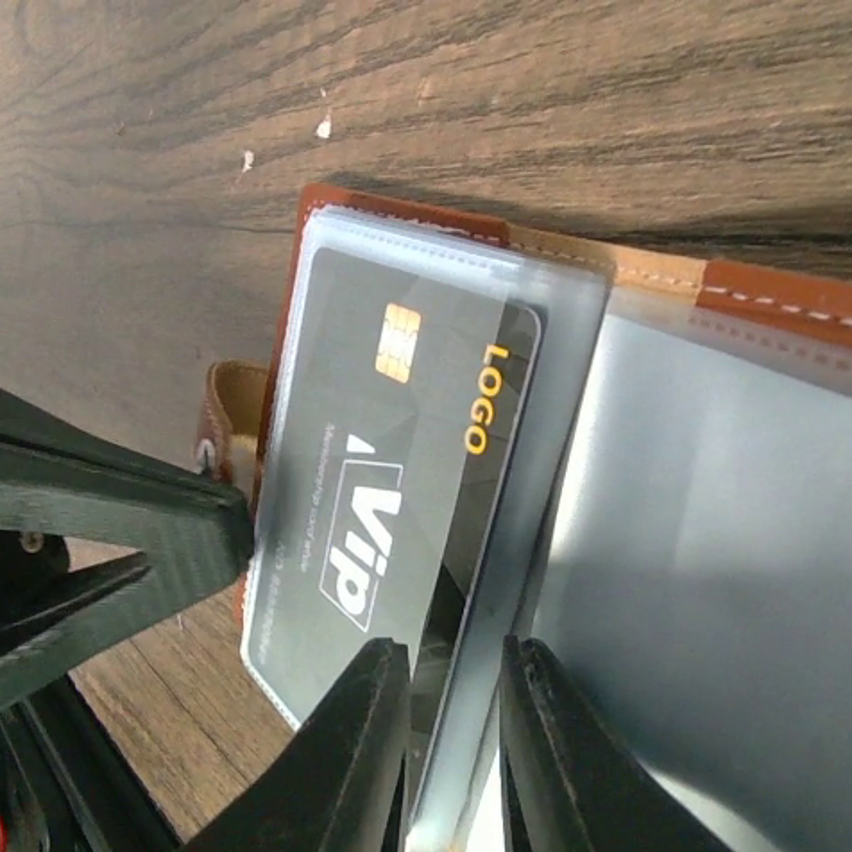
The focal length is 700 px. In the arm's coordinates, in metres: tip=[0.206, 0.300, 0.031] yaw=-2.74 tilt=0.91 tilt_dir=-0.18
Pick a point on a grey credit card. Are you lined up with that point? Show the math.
Grey credit card: at (401, 401)
Where the gripper would land if lowered straight down: (477, 674)
Offset right in the image ≈ -0.013 m
Offset up in the image ≈ 0.038 m
Image right, in the arm's axes = (cos(yaw), sin(yaw)) = (cos(-2.74), sin(-2.74)) = (-0.920, -0.391)
Image up, in the arm's axes = (-sin(yaw), cos(yaw)) = (0.391, -0.920)
Move = offset right * image right + offset up * image up = -0.013 * (-0.920, -0.391) + 0.038 * (0.391, -0.920) = (0.027, -0.030) m
New position = tip + move = (0.206, 0.300) + (0.027, -0.030) = (0.233, 0.270) m
Distance to move = sqrt(0.027^2 + (-0.030)^2) = 0.040 m
Lined up (within 0.02 m)? 0.040 >= 0.02, so no
